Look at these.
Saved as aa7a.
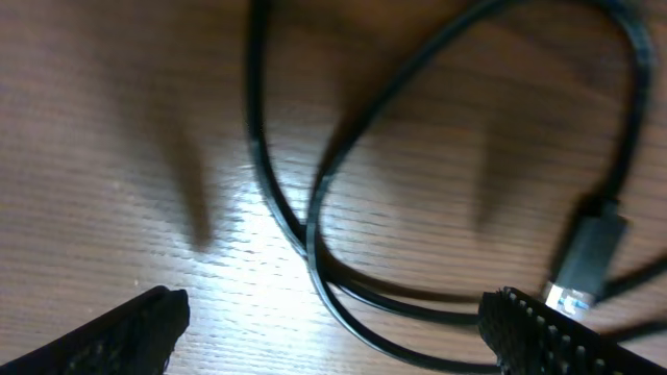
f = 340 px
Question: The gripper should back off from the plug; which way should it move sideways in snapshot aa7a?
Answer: left

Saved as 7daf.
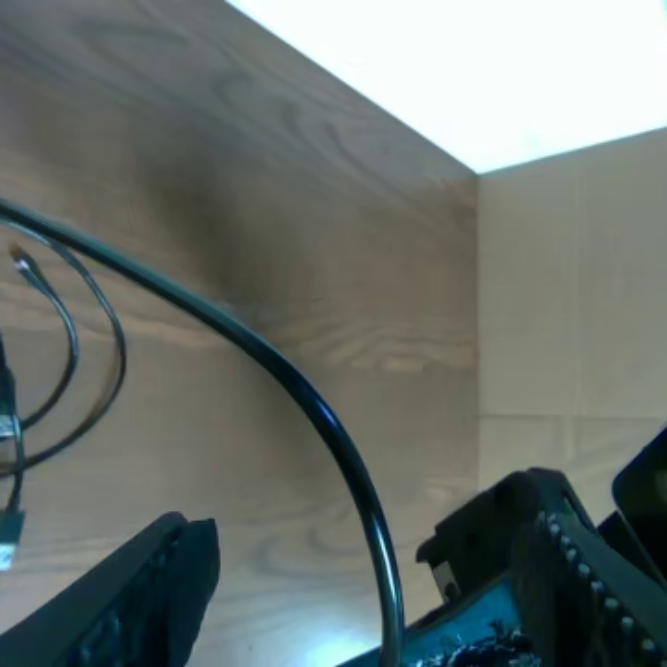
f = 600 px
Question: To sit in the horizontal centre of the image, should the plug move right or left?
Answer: right

